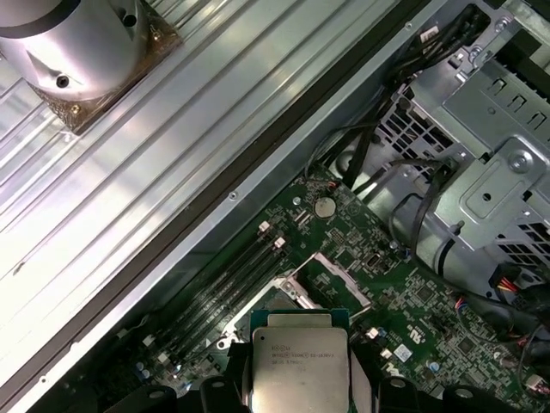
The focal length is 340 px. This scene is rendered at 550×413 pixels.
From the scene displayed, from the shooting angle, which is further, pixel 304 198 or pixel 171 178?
pixel 171 178

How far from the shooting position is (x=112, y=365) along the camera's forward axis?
1.042ft

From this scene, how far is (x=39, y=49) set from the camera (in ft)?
0.982

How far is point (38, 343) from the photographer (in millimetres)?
346

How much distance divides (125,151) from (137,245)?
0.341 ft

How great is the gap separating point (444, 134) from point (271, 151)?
15.3cm

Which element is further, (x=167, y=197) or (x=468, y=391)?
(x=167, y=197)

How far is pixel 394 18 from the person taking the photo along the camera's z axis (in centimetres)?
19.2

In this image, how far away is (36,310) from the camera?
350 mm

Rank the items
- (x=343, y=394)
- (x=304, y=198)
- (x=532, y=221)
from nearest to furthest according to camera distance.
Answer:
(x=343, y=394) → (x=532, y=221) → (x=304, y=198)

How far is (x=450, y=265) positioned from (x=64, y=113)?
43.4cm

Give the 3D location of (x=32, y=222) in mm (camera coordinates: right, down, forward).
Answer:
(-260, 12, 360)

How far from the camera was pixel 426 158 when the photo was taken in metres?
0.306

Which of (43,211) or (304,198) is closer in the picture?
(304,198)

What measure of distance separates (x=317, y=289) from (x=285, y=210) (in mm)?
81

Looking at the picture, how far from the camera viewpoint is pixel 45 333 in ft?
1.137

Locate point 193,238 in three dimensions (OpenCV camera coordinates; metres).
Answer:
(-0.043, 0.015, 0.181)

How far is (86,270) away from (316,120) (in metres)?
0.298

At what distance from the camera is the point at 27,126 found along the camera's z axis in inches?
14.78

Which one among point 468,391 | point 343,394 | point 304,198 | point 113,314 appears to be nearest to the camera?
point 468,391

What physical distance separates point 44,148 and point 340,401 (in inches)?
15.48

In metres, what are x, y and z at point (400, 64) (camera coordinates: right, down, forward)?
(0.099, -0.115, 0.264)

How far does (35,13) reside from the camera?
0.268m
